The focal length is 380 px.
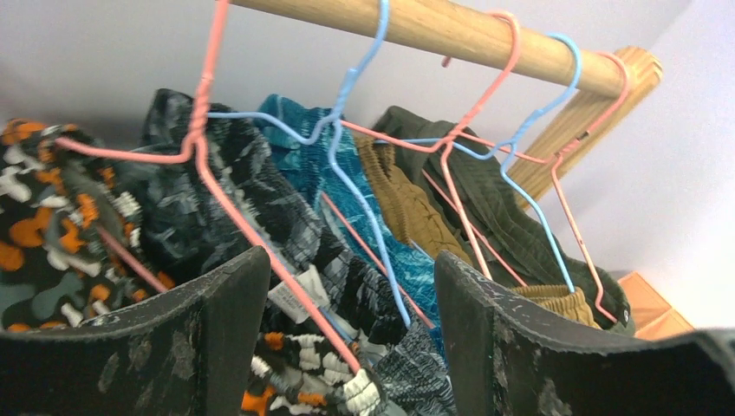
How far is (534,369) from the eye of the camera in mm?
61

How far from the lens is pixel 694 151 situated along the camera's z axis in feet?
2.036

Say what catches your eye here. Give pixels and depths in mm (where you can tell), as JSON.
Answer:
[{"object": "round wooden rail", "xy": [432, 26], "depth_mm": 196}, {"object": "hanger", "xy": [198, 121]}]

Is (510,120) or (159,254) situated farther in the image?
(510,120)

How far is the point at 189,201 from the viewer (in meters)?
0.316

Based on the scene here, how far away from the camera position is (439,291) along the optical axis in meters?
0.136

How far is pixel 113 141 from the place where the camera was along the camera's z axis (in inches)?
14.68

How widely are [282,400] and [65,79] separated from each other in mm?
324

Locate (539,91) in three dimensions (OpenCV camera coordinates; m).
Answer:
(0.289, -0.198, 0.620)

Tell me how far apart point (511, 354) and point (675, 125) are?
783 millimetres

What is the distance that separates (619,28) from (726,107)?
0.213 metres

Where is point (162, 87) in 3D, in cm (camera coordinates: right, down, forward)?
(-19.6, -11.8, 35.6)

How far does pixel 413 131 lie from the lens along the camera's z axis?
1.485 feet

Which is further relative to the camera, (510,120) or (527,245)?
(510,120)

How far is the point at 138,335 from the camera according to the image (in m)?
0.064

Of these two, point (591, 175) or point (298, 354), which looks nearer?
point (298, 354)

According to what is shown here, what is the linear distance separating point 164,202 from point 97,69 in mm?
131

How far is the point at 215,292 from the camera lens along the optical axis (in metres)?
0.096
